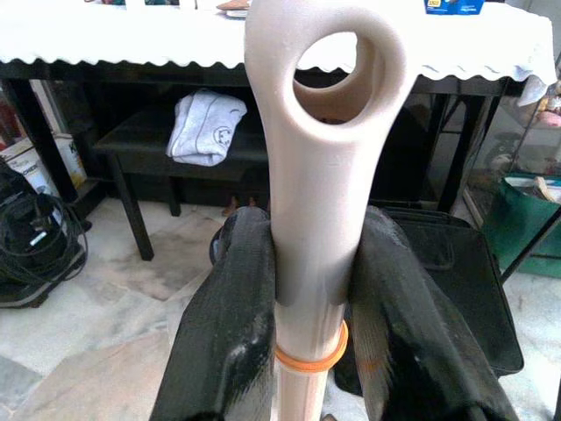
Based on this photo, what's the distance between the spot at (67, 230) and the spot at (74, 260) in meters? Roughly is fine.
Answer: 0.10 metres
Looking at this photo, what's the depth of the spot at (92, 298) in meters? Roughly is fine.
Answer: 1.08 metres
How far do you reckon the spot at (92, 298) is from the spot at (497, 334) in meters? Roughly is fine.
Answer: 1.08 metres
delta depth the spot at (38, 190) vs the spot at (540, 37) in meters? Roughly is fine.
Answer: 0.53 metres
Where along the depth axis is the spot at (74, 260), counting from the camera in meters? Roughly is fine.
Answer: 1.12 metres
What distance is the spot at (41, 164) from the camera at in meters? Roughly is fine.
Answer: 1.24 metres
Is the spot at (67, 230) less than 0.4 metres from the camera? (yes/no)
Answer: no
